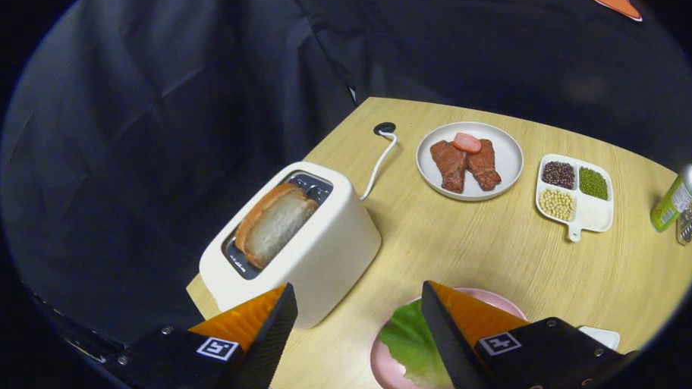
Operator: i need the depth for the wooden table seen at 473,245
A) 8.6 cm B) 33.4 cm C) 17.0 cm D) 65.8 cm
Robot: B
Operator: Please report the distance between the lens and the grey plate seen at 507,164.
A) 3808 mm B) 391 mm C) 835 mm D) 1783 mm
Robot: B
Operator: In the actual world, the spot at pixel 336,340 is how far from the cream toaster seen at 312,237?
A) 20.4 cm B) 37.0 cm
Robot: A
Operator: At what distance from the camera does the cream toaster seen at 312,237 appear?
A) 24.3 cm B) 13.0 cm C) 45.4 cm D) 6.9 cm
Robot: A
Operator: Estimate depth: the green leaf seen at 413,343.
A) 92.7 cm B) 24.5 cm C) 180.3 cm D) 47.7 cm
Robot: B
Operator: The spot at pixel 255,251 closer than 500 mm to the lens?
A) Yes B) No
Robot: A
